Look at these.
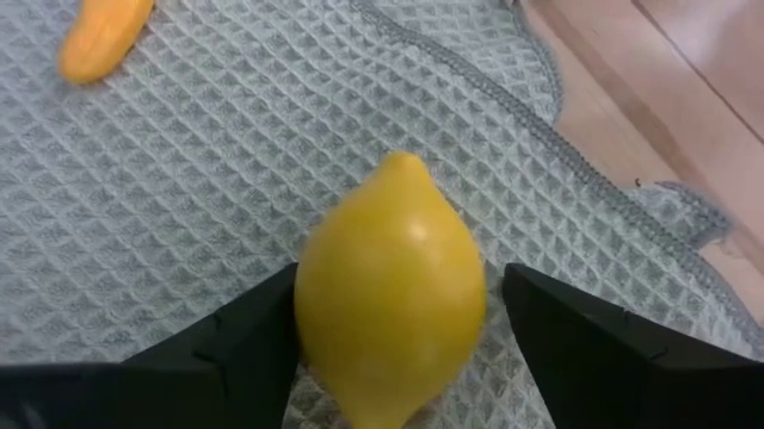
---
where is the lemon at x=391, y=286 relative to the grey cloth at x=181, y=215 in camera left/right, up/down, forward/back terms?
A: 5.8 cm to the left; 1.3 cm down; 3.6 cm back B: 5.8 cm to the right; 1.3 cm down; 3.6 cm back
B

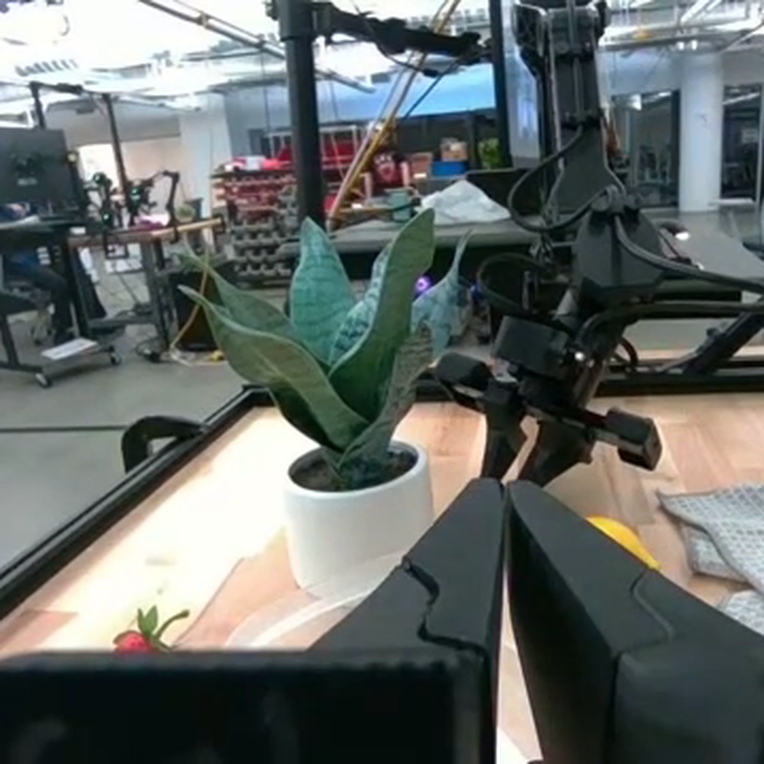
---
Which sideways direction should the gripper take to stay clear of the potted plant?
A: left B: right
B

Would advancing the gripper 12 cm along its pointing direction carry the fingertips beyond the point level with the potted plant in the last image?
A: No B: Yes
A

